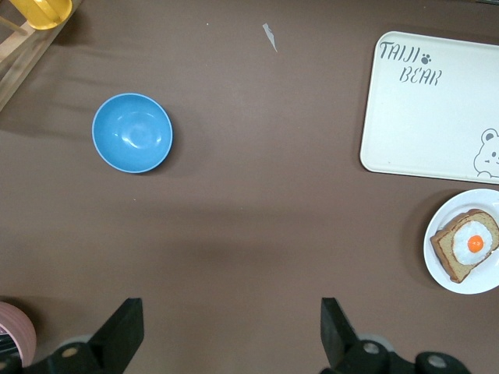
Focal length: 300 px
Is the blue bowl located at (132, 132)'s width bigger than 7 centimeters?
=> Yes
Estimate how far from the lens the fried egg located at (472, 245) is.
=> The camera sees the fried egg located at (472, 245) at a depth of 60.0 centimeters.
